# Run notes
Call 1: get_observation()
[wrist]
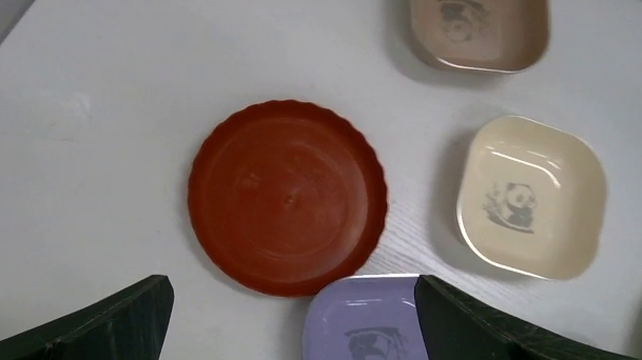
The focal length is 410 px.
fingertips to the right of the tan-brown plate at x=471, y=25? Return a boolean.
false
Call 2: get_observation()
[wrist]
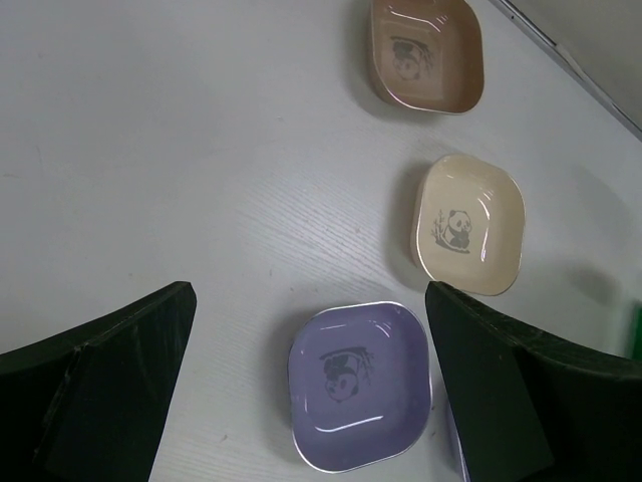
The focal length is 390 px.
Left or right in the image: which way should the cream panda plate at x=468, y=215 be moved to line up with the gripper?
left
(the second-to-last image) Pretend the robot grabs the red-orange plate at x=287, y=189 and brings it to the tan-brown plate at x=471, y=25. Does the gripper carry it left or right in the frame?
right
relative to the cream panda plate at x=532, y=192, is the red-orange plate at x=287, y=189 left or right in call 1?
left
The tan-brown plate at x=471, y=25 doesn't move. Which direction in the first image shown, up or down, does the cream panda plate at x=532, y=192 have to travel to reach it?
up
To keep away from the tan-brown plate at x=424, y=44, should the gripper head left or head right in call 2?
left
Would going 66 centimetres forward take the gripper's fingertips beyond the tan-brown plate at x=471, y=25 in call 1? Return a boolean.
true
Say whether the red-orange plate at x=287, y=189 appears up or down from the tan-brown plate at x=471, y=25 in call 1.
down
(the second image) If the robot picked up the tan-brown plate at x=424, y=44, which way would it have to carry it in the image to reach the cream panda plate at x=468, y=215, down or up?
down
